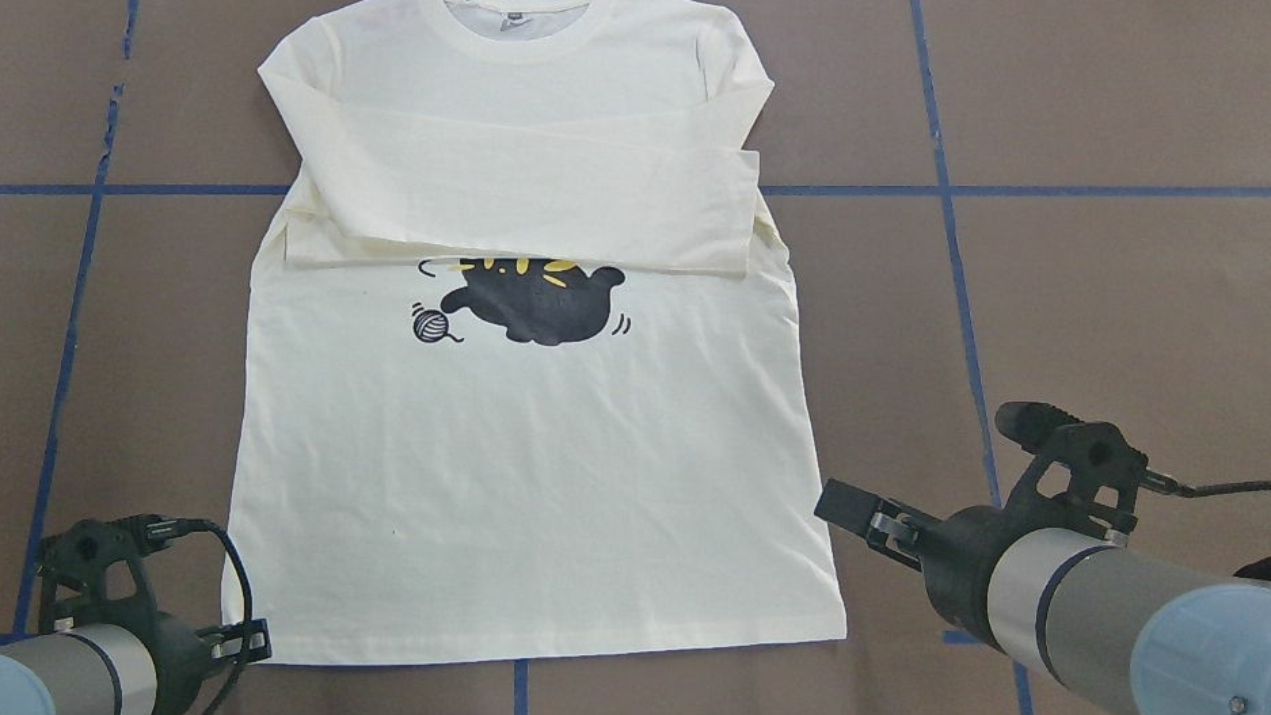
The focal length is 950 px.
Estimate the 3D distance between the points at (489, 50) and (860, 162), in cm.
38.0
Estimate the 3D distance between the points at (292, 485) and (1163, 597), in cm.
61.8
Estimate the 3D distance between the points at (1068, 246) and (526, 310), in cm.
51.1
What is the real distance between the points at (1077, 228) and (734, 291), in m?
0.34
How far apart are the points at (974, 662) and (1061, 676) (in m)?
0.34
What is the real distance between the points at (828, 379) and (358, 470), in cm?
41.4
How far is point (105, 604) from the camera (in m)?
0.57
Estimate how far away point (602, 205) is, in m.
0.89
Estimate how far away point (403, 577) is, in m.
0.77
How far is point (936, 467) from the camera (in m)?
0.81
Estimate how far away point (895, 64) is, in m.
0.95
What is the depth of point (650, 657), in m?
0.75
